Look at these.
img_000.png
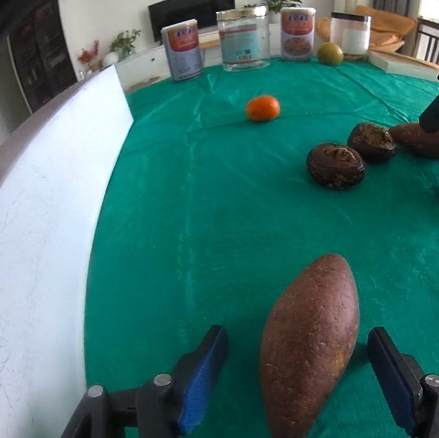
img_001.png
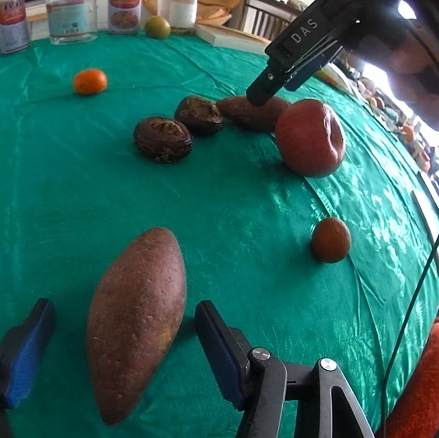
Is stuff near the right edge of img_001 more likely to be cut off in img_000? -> yes
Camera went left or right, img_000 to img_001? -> right
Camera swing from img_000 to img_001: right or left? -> right
